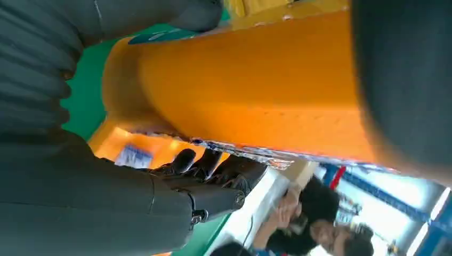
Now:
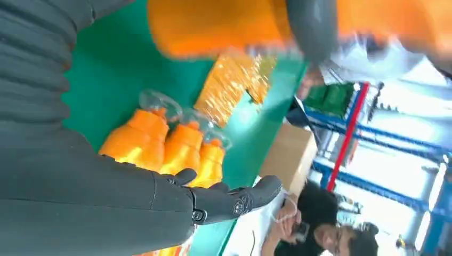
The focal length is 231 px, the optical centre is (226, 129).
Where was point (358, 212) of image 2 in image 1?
[356, 213]
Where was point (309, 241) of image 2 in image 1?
[305, 234]
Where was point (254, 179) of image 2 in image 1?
hidden
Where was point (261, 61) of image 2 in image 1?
hidden
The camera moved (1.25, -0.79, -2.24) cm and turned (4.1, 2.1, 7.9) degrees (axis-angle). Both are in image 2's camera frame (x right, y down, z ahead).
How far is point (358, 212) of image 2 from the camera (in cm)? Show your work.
Same point in image 1: (356, 213)
Lens distortion: small
Corrected for the turn = (356, 213) rotated by (-4.1, -2.1, -7.9) degrees = (360, 212)
Disparity in x = 360 - 358 = 2 px, too small to triangulate
Estimated depth ≈ 411.0 cm
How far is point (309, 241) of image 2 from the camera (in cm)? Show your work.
Same point in image 1: (305, 234)
Lens distortion: small
Corrected for the turn = (305, 234) rotated by (-4.1, -2.1, -7.9) degrees = (313, 241)
Disparity in x = 313 - 309 = 4 px, too small to triangulate
Estimated depth ≈ 133.4 cm
